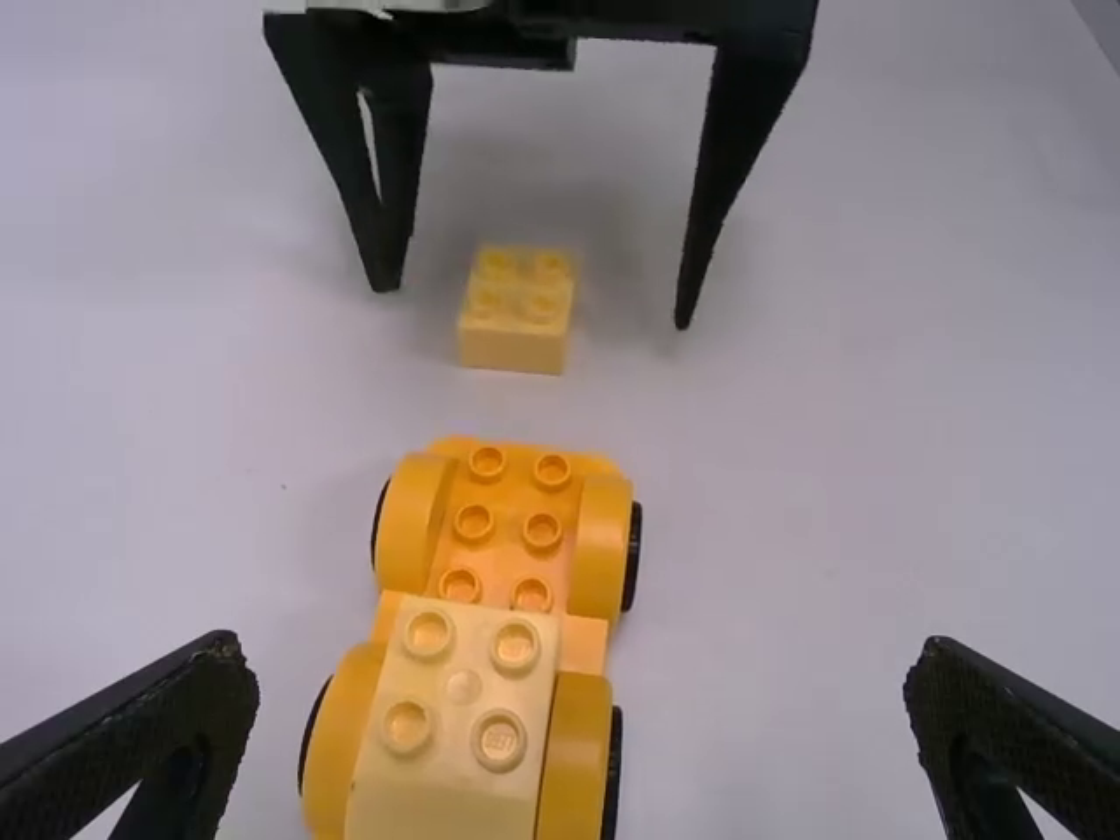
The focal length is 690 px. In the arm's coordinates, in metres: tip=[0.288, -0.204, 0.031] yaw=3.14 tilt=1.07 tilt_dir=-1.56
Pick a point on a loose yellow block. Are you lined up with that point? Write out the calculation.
Loose yellow block: pixel (517, 310)
Where the gripper would land if lowered vertically: (585, 731)
Gap right in the image: about -0.018 m
Gap up in the image: about 0.117 m
Image right, in the arm's axes = (cos(yaw), sin(yaw)) = (cos(3.14), sin(3.14)) = (-1.000, 0.002)
Image up, in the arm's axes = (-sin(yaw), cos(yaw)) = (-0.002, -1.000)
Move = gap right * image right + gap up * image up = -0.018 * (-1.000, 0.002) + 0.117 * (-0.002, -1.000) = (0.018, -0.117) m
New position = tip + move = (0.288, -0.204) + (0.018, -0.117) = (0.306, -0.321) m
Length of the move = sqrt(0.018^2 + (-0.117)^2) = 0.118 m
Lined up (within 0.02 m)? 0.118 >= 0.02, so no
